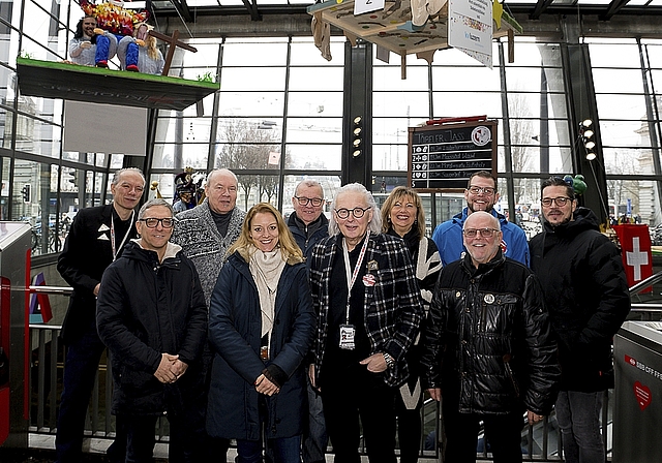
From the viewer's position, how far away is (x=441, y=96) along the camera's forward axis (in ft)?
31.9

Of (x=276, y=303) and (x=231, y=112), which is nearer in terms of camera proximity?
(x=276, y=303)

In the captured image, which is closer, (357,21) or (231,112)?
(357,21)

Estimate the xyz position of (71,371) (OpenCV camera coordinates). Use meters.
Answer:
(-1.36, 0.73, 2.82)

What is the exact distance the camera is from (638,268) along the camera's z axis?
7691 millimetres

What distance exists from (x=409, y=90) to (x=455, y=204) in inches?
88.1

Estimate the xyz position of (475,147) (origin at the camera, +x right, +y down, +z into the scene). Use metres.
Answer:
(1.46, -0.85, 5.45)

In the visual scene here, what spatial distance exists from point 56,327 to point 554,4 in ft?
31.6

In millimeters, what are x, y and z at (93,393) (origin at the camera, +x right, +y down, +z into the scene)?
(-1506, 1027, 3416)

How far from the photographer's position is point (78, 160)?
9023 mm

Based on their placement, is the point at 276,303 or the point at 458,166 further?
the point at 458,166

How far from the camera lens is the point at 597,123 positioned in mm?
9375

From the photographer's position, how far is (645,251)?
25.7 feet

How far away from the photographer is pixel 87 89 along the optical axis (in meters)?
2.89

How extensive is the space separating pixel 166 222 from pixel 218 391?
2.58 feet

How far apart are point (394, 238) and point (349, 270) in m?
0.27

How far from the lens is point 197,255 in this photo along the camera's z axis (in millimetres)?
2691

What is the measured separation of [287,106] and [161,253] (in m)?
7.66

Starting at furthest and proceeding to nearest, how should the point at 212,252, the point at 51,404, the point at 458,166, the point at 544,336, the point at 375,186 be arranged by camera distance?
the point at 375,186 → the point at 458,166 → the point at 51,404 → the point at 212,252 → the point at 544,336

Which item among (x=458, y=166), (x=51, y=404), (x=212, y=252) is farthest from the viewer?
(x=458, y=166)

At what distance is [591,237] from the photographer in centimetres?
256

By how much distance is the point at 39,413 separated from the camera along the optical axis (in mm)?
3354

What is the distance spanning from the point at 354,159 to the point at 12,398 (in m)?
7.54
